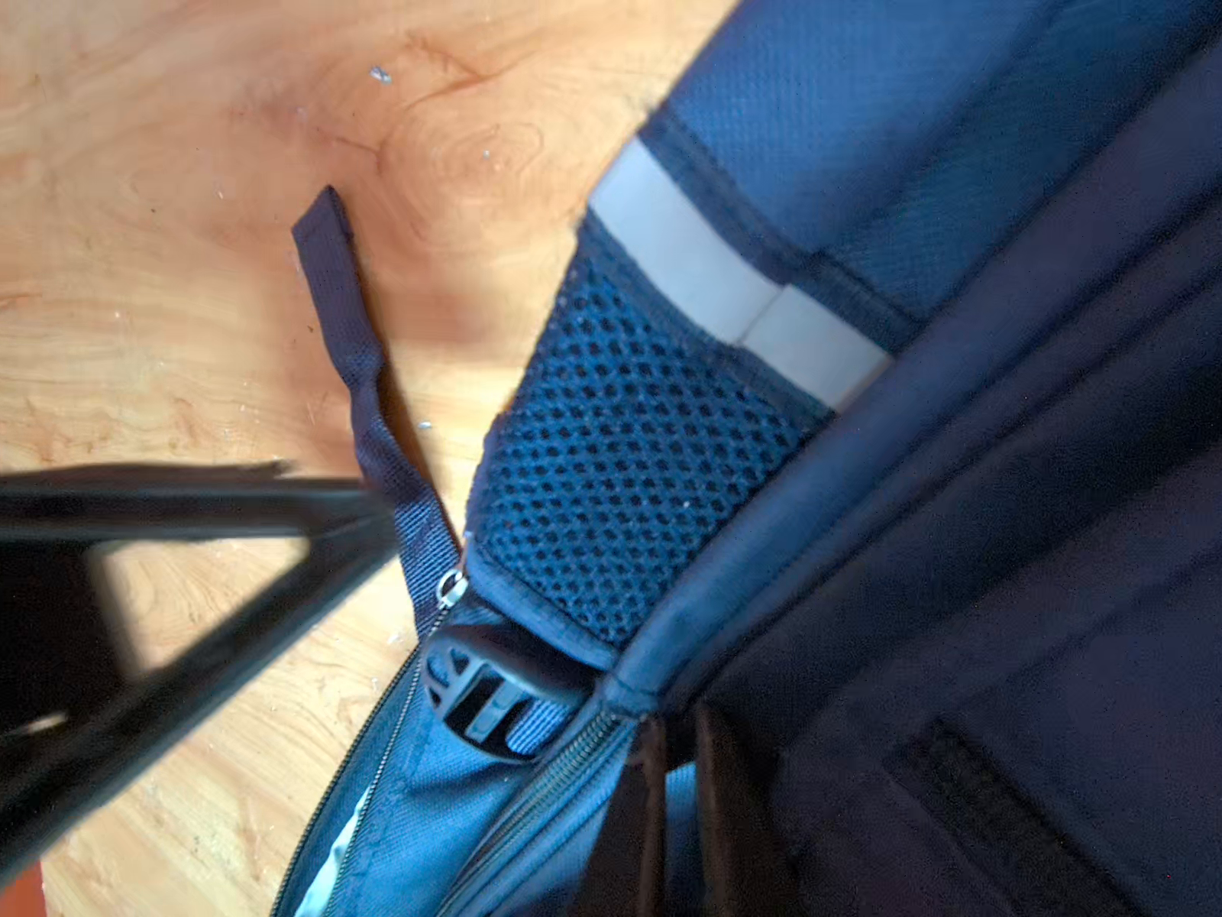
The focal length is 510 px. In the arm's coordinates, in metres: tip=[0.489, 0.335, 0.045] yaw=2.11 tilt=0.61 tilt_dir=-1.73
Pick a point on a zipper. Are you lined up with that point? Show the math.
Zipper: pixel (570, 769)
Where the gripper would land, going straight down: (730, 671)
Gap right in the picture: about -0.023 m
Gap up in the picture: about -0.011 m
Picture right, in the arm's axes = (cos(yaw), sin(yaw)) = (cos(2.11), sin(2.11)) = (-0.513, 0.858)
Picture up, in the arm's axes = (-sin(yaw), cos(yaw)) = (-0.858, -0.513)
Move = gap right * picture right + gap up * picture up = -0.023 * (-0.513, 0.858) + (-0.011) * (-0.858, -0.513) = (0.021, -0.014) m
Goal = tip + move = (0.489, 0.335) + (0.021, -0.014) = (0.510, 0.321) m
Distance to move = sqrt(0.021^2 + (-0.014)^2) = 0.025 m
Lined up (within 0.02 m)? 0.025 >= 0.02, so no
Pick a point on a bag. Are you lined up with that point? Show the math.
Bag: pixel (937, 205)
Where the gripper would land, going straight down: (730, 671)
Gap right in the picture: about 0.039 m
Gap up in the picture: about 0.084 m
Picture right, in the arm's axes = (cos(yaw), sin(yaw)) = (cos(2.11), sin(2.11)) = (-0.513, 0.858)
Picture up, in the arm's axes = (-sin(yaw), cos(yaw)) = (-0.858, -0.513)
Move = gap right * picture right + gap up * picture up = 0.039 * (-0.513, 0.858) + 0.084 * (-0.858, -0.513) = (-0.092, -0.010) m
Goal = tip + move = (0.489, 0.335) + (-0.092, -0.010) = (0.397, 0.325) m
Distance to move = sqrt((-0.092)^2 + (-0.010)^2) = 0.093 m
Lined up (within 0.02 m)? 0.093 >= 0.02, so no
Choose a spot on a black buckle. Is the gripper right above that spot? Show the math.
Black buckle: pixel (494, 670)
Where the gripper would land, going straight down: (730, 671)
Gap right in the picture: about -0.034 m
Gap up in the picture: about 0.009 m
Picture right, in the arm's axes = (cos(yaw), sin(yaw)) = (cos(2.11), sin(2.11)) = (-0.513, 0.858)
Picture up, in the arm's axes = (-sin(yaw), cos(yaw)) = (-0.858, -0.513)
Move = gap right * picture right + gap up * picture up = -0.034 * (-0.513, 0.858) + 0.009 * (-0.858, -0.513) = (0.010, -0.034) m
Goal = tip + move = (0.489, 0.335) + (0.010, -0.034) = (0.499, 0.301) m
Distance to move = sqrt(0.010^2 + (-0.034)^2) = 0.035 m
Lined up (within 0.02 m)? 0.035 >= 0.02, so no
